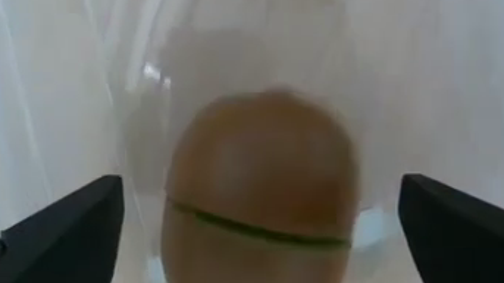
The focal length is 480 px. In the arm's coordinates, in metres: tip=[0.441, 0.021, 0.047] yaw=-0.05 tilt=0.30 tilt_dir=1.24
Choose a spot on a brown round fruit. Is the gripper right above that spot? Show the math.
Brown round fruit: pixel (254, 214)
Spot straight below the gripper: (266, 200)
Offset right in the image ≈ -0.003 m
Offset up in the image ≈ -0.003 m
Image right, in the arm's axes = (cos(yaw), sin(yaw)) = (cos(-0.05), sin(-0.05)) = (0.999, -0.050)
Image up, in the arm's axes = (-sin(yaw), cos(yaw)) = (0.050, 0.999)
Move = offset right * image right + offset up * image up = -0.003 * (0.999, -0.050) + (-0.003) * (0.050, 0.999) = (-0.003, -0.003) m
New position = tip + move = (0.441, 0.021) + (-0.003, -0.003) = (0.438, 0.018) m
Distance to move = sqrt((-0.003)^2 + (-0.003)^2) = 0.004 m
Lined up (within 0.02 m)? 0.004 < 0.02, so yes
